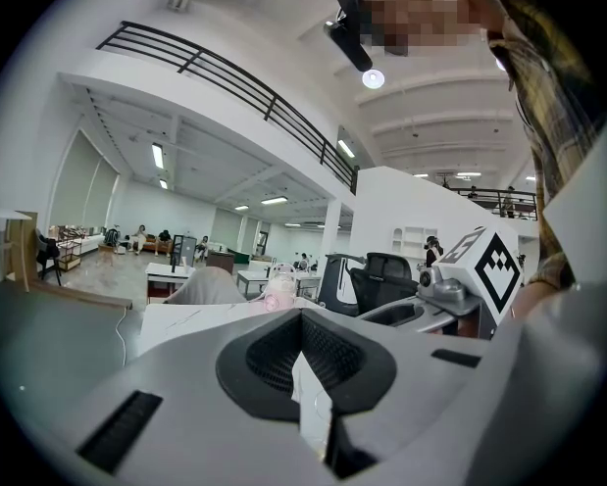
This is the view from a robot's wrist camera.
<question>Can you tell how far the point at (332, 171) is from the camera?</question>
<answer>376 centimetres</answer>
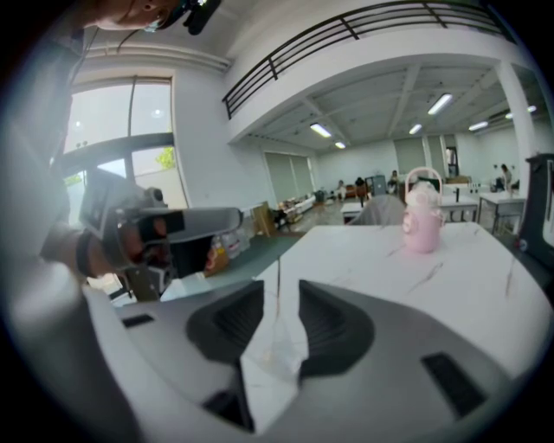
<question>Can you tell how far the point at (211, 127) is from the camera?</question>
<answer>255 centimetres</answer>
